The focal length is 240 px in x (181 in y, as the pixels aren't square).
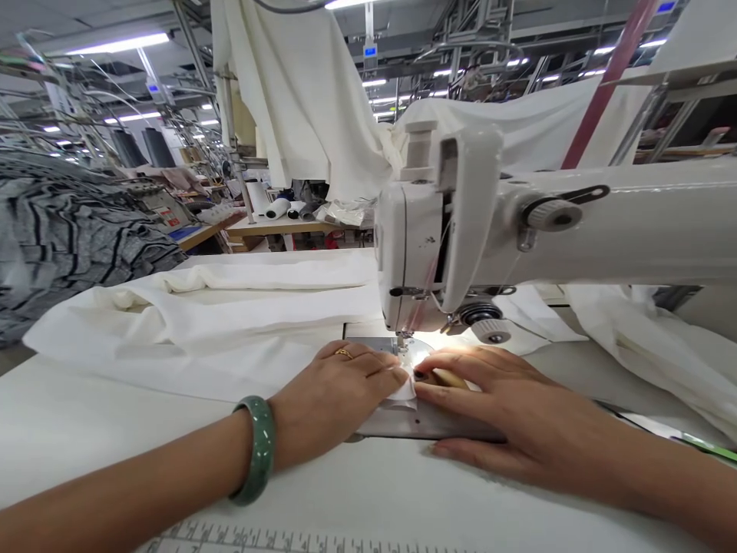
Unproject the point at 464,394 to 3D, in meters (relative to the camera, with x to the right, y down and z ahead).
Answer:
(0.069, 0.115, 0.190)

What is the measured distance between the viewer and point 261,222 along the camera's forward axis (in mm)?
879

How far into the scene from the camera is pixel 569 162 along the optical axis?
54.3 centimetres

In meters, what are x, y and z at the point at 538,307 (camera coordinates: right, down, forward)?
(0.210, 0.051, 0.331)

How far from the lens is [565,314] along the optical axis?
32.1 centimetres

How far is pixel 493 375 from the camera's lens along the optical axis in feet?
0.633

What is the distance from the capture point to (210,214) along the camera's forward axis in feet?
2.765

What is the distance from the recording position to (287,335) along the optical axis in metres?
0.284

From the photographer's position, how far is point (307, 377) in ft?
0.597

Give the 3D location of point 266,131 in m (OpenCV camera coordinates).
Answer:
(-0.276, -0.522, 0.610)

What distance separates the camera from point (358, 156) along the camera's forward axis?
779mm

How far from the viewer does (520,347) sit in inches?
10.48
